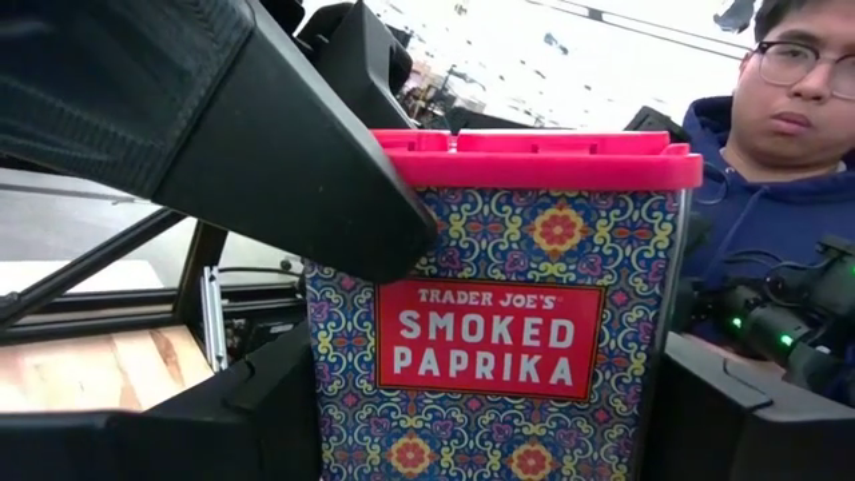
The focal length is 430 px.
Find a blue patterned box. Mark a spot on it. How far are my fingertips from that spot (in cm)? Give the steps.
Where the fingertips would meet: pixel (471, 320), depth ≈ 11.0 cm
Blue patterned box: pixel (485, 381), depth ≈ 7.4 cm
Ahead = object depth − fingertip depth = 7.4 − 11.0 = -3.6 cm
Right of the fingertips ≈ -0.1 cm
Down from the fingertips ≈ 0.4 cm
Straight-line distance = √(ahead² + right² + down²) = √((-3.6)² + (-0.1)² + 0.4²) = 3.6 cm
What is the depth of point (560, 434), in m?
0.075
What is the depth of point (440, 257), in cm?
6.9
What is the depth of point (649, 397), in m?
0.072
